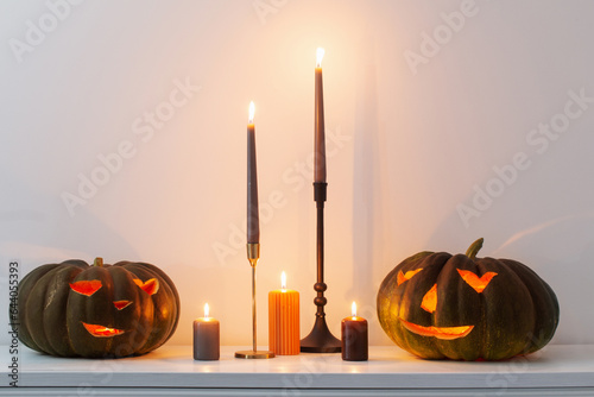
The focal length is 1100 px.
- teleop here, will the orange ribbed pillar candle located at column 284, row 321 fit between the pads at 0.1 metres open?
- Yes.
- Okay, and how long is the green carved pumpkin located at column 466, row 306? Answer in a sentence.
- In the real world, the longest dimension of the green carved pumpkin located at column 466, row 306 is about 0.31 metres.
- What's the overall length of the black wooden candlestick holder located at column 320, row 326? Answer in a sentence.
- Physically, the black wooden candlestick holder located at column 320, row 326 is about 0.32 metres in length.
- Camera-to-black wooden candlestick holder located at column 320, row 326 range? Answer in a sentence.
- From where the picture was taken, the black wooden candlestick holder located at column 320, row 326 is about 2.07 metres away.
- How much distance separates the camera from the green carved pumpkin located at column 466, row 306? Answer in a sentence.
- The camera is separated from the green carved pumpkin located at column 466, row 306 by 1.84 metres.
